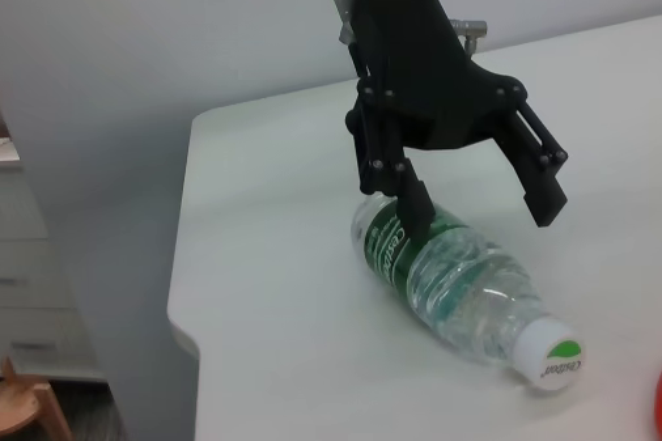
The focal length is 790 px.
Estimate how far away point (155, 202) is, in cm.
93.5
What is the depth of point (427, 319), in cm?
44.3
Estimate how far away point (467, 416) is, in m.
0.40
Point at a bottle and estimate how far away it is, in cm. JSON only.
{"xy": [471, 292], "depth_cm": 41.9}
